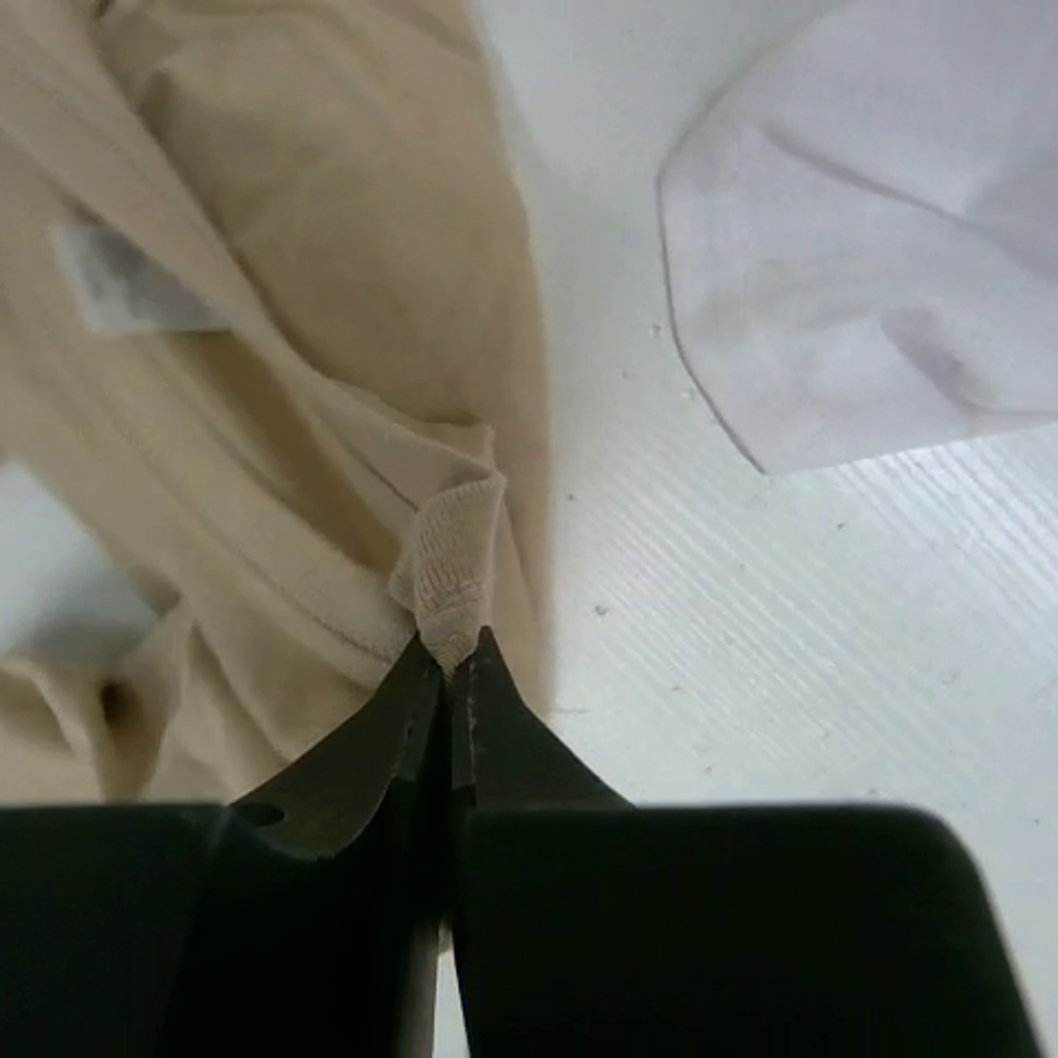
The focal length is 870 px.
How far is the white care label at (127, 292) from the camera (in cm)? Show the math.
Real size ≈ 2.6 cm
Edge pixels: (94, 334), (152, 261)
Apparent size = √((152 − 94)² + (334 − 261)²) = 93 px
Depth = focal length × real size / apparent size = 870 × 2.6 / 93 = 24.3 cm
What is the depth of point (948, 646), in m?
0.246
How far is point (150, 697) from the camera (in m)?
0.277
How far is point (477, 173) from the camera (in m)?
0.233
